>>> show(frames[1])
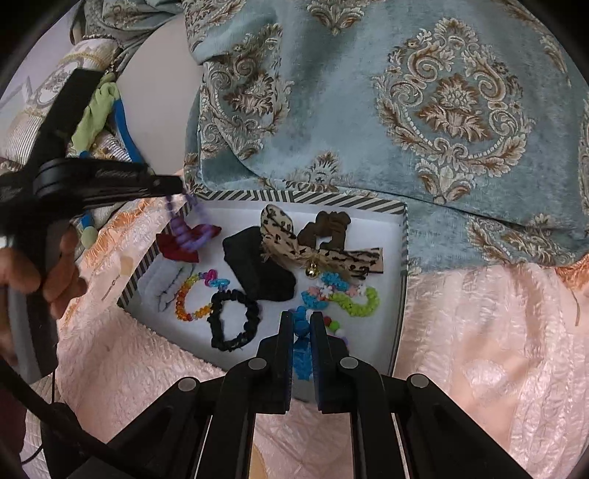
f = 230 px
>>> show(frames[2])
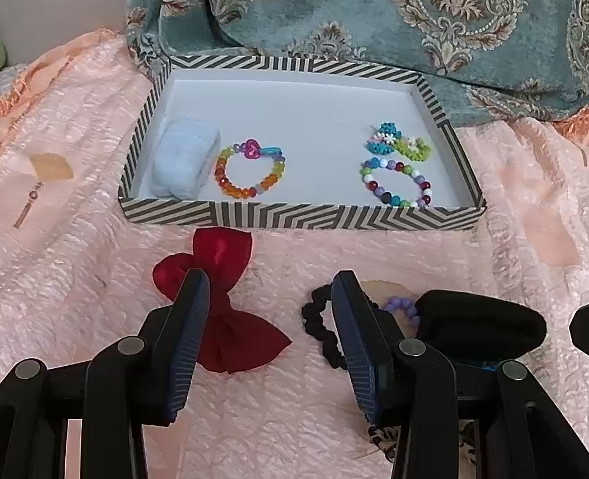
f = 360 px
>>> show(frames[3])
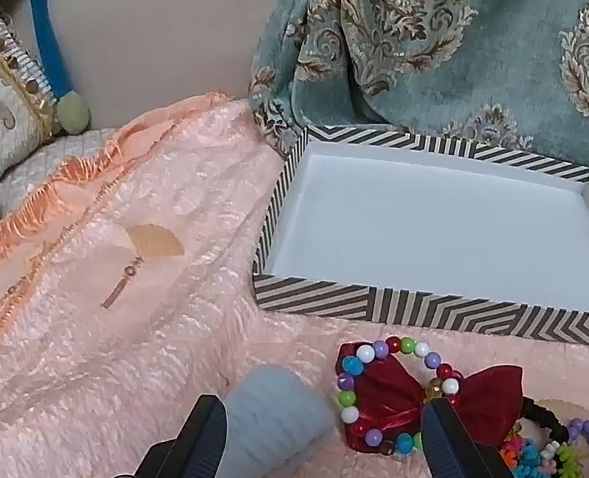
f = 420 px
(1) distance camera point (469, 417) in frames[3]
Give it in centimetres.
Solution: approximately 19.9 centimeters
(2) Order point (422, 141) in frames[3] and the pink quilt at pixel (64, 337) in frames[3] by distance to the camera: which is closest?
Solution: the pink quilt at pixel (64, 337) in frames[3]
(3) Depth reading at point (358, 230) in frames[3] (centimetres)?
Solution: approximately 36.2 centimeters
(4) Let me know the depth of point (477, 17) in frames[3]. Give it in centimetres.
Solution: approximately 40.3 centimeters
